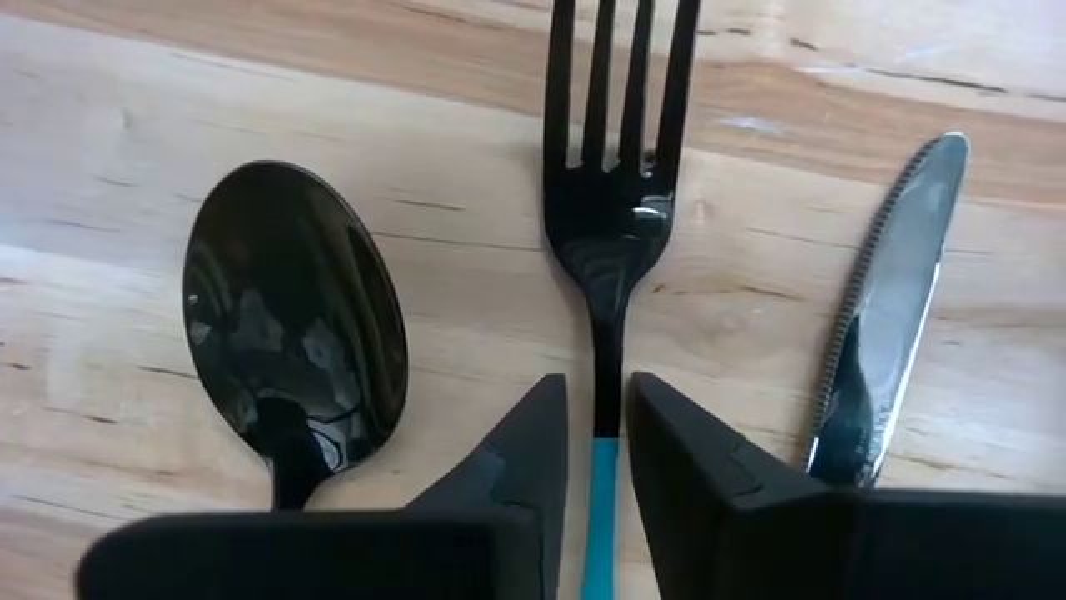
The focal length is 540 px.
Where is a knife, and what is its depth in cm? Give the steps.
Position in the image: (893, 292)
Edge pixels: (842, 293), (926, 317)
Size in pixels = sqrt((926 - 842)^2 + (317 - 293)^2) = 87 px
Real size ≈ 1.7 cm
Distance from the camera = focal length * real size / size in pixels = 540 * 1.7 / 87 = 10.6 cm
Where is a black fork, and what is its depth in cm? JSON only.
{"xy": [608, 184], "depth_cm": 10.1}
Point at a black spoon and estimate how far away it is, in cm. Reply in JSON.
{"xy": [298, 325], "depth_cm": 8.8}
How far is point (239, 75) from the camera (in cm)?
10.2
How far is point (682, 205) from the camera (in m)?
0.105
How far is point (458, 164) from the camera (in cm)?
10.4
